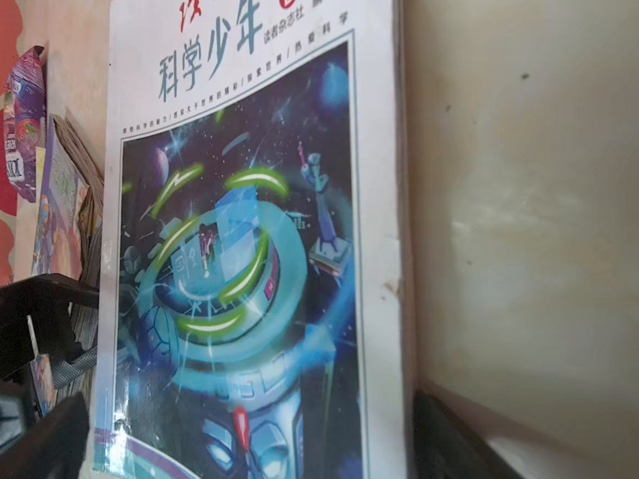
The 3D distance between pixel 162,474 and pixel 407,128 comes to 16.8 centimeters.
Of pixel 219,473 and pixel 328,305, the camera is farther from pixel 219,473.
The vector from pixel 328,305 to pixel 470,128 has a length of 5.5 centimeters.
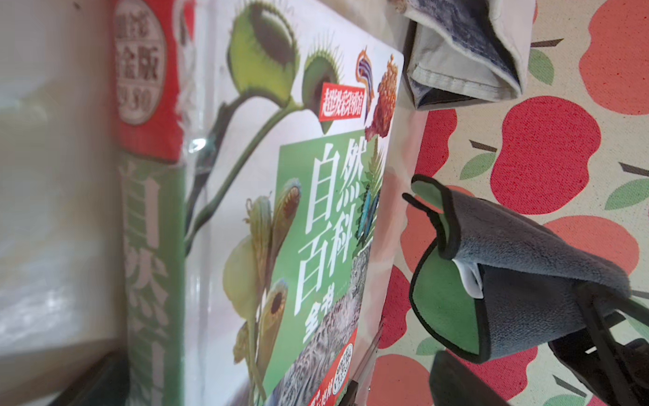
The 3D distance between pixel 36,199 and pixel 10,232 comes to 0.8 centimeters.
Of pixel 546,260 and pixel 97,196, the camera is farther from pixel 546,260.
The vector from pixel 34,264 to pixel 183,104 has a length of 4.9 centimeters.
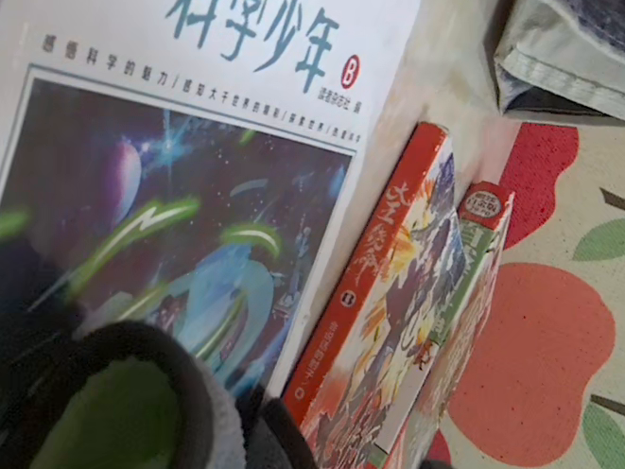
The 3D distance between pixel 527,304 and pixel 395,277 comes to 43.0 centimeters.
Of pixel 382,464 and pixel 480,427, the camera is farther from pixel 480,427.
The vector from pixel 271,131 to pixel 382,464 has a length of 30.6 centimeters.
